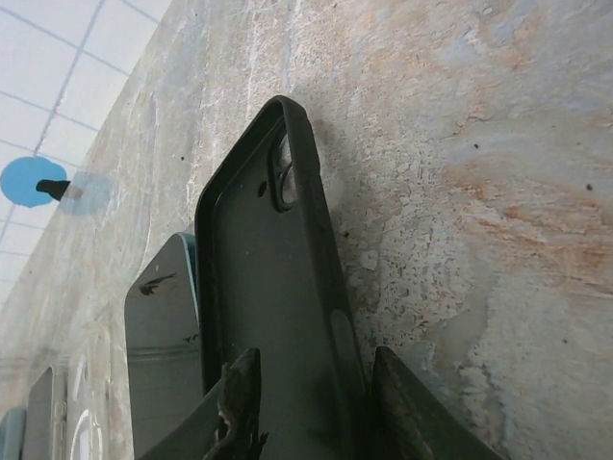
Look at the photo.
From the camera's viewpoint, the closer of the phone at (163, 346) and the empty black case at (272, 289) is the empty black case.
Of pixel (163, 294) and pixel (329, 397), the camera is farther from pixel (163, 294).
The vector from the phone at (163, 346) to the empty black case at (272, 289) has a length of 7.5 centimeters.
The depth of pixel (35, 144) is 39.0 centimeters.
Between pixel (96, 122) and pixel (389, 369), the one lying at greater depth is pixel (96, 122).
The camera's distance to pixel (591, 352) comes out to 6.9 centimeters.
